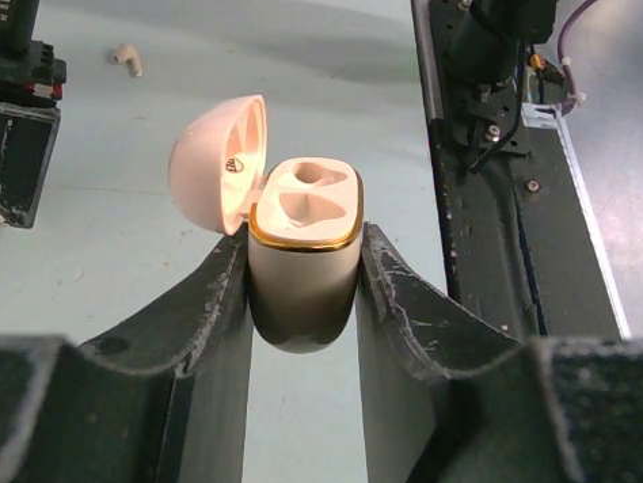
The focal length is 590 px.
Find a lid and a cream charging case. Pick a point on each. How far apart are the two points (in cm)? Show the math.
Lid: at (217, 149), depth: about 11.1 cm
Cream charging case: at (297, 202), depth: about 11.6 cm
Difference across the image: about 1.8 cm
Depth difference = 11.6 - 11.1 = 0.5 cm
Straight-line distance = sqrt(difference across the image^2 + depth difference^2) = sqrt(1.8^2 + 0.5^2) = 1.9 cm
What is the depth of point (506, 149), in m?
0.489
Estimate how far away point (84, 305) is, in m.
0.351
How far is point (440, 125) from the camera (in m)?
0.500
